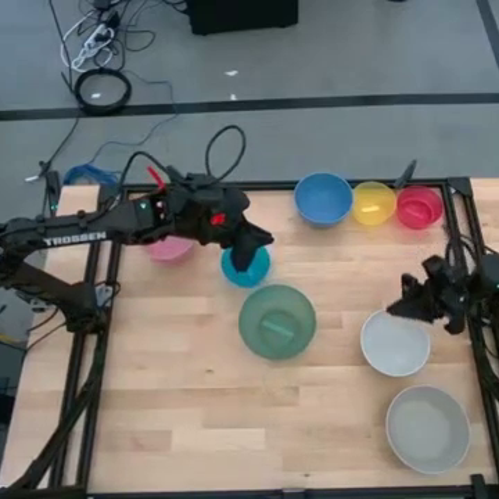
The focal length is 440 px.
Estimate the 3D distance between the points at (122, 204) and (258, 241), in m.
0.255
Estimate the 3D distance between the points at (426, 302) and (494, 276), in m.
0.126
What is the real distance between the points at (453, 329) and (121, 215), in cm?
59.8
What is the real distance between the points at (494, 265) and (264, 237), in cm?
42.0
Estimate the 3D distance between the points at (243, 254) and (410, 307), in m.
0.330
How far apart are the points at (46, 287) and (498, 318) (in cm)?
89.2
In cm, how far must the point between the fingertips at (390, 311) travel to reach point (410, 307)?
3.9
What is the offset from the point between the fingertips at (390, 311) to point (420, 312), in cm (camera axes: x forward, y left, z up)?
-0.5, -5.7, -0.2
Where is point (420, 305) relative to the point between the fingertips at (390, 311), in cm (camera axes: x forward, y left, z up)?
-0.9, -5.5, 1.2
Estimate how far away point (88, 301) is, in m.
0.897
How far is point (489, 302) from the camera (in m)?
0.920
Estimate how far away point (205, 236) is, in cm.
79.1
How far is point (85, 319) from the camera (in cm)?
91.6
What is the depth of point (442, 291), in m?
0.824
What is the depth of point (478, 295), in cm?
84.8
